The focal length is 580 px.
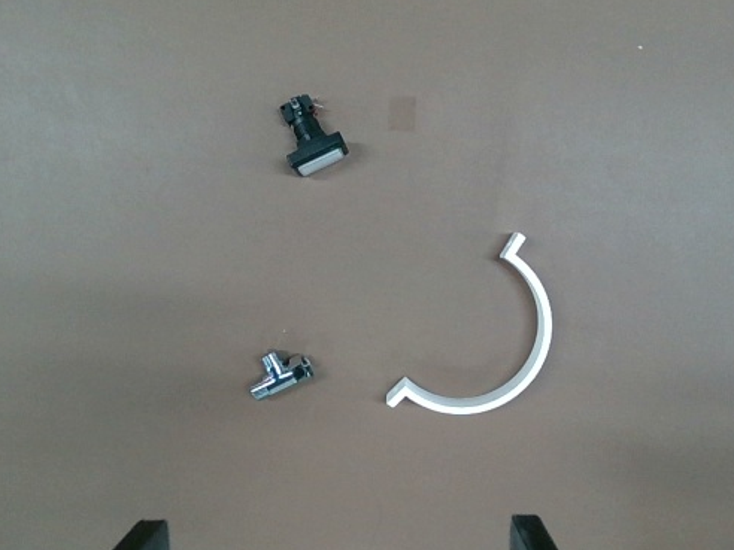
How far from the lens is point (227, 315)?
53.7 cm

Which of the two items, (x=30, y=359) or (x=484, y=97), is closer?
(x=484, y=97)

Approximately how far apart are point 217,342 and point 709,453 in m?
0.480

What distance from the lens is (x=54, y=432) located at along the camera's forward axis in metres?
0.552

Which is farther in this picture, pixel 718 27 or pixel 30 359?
pixel 30 359

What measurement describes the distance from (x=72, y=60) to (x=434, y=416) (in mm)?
457

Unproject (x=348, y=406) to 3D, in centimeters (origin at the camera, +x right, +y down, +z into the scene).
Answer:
(-1.8, 12.4, 54.1)

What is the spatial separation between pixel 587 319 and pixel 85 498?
51.2cm

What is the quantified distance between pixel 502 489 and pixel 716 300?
267 millimetres

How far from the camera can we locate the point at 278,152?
0.524 metres

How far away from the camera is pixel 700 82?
1.661 feet

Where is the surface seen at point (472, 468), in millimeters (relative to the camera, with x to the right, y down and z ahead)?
(101, 186, 542)

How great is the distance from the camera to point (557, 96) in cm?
51.2

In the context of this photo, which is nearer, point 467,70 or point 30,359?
point 467,70

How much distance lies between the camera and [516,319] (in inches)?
20.82

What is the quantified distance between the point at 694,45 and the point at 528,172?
0.176m

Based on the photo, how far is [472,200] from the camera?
1.712 feet

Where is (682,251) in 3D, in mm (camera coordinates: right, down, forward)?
(287, -22, 519)

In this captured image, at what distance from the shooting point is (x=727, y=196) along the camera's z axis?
1.684 feet

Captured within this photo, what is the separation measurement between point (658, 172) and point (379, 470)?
1.230 ft

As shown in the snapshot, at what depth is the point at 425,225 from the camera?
0.525 m
